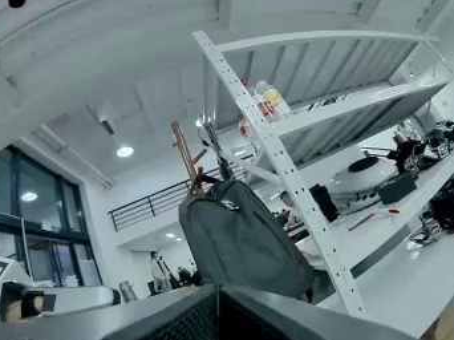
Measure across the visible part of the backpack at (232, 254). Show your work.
Physical size ~ 25.7 cm
Edges: (203, 277), (278, 221)
Size in pixels = sqrt((278 - 203)**2 + (277 - 221)**2) = 94 px
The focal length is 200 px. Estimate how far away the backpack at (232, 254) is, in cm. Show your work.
Depth = focal length * physical size / size in pixels = 200 * 25.7 / 94 = 54.7 cm
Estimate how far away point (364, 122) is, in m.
1.04
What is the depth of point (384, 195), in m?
0.69
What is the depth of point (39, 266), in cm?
295.3
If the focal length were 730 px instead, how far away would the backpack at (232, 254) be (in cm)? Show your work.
Depth = focal length * physical size / size in pixels = 730 * 25.7 / 94 = 199.6 cm
